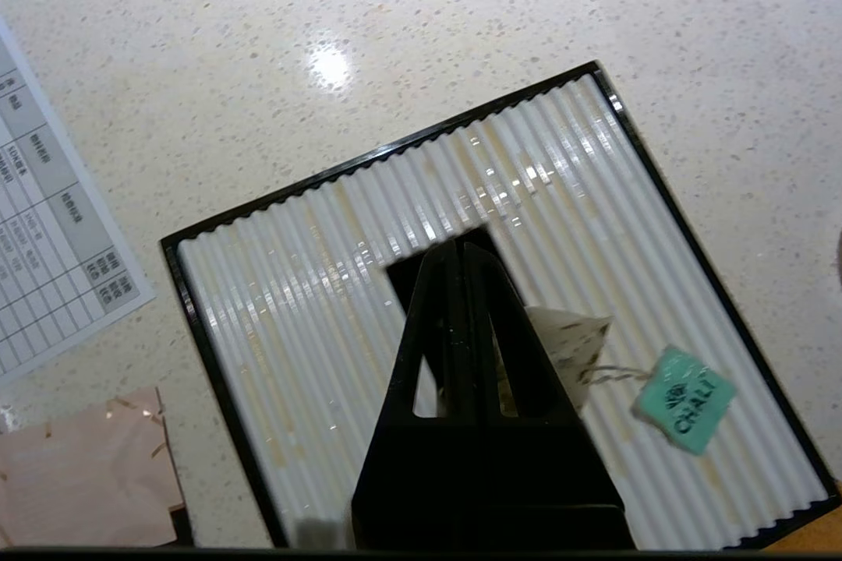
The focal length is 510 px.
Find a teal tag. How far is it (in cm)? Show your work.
Pixel: (687, 394)
Edge pixels: (649, 380), (719, 419)
Size in the image = sqrt((719 - 649)**2 + (419 - 380)**2) = 80 px
True size ~ 1.9 cm
Distance = focal length * true size / size in the image = 510 * 1.9 / 80 = 12.1 cm
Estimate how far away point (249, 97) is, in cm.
30.4
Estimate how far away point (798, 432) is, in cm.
12.6
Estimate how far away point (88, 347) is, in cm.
27.7
